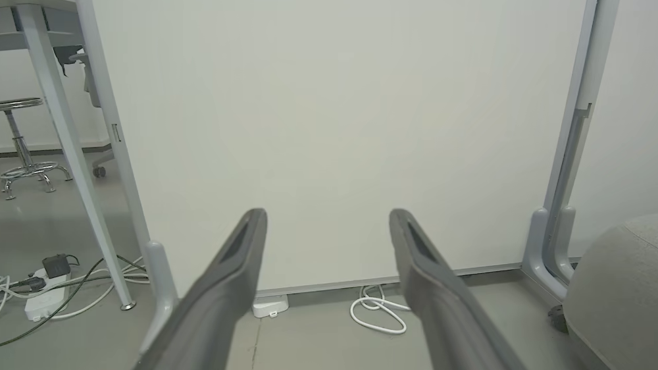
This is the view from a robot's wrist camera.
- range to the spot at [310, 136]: 27.1 inches
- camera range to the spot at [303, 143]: 27.3 inches
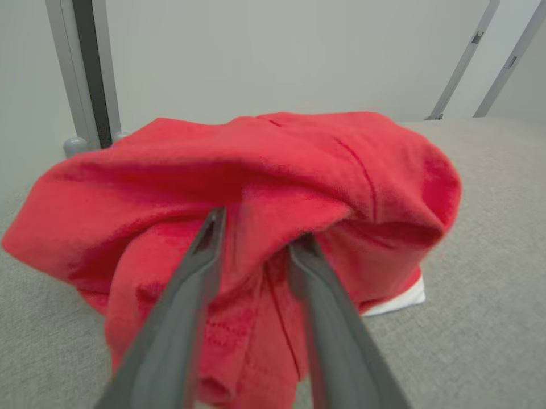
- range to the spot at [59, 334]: 5.0 inches
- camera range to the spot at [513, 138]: 16.8 inches
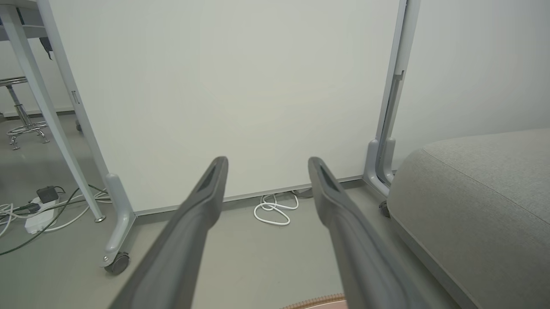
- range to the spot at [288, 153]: 30.9 inches
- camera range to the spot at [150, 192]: 28.9 inches
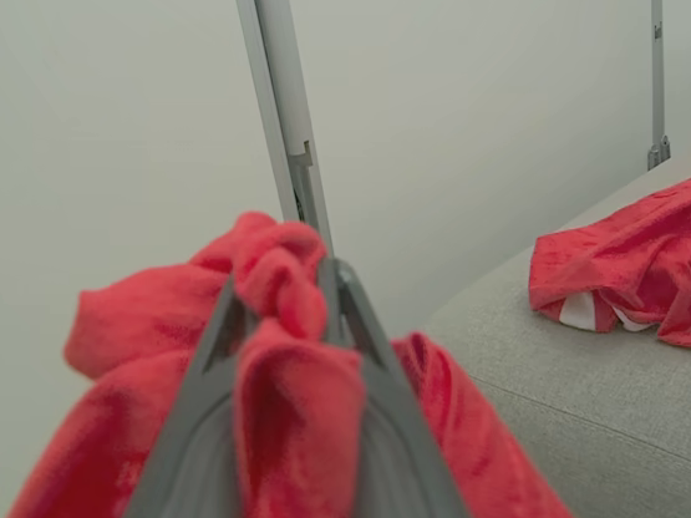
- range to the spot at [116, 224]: 25.3 inches
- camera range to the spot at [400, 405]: 2.8 inches
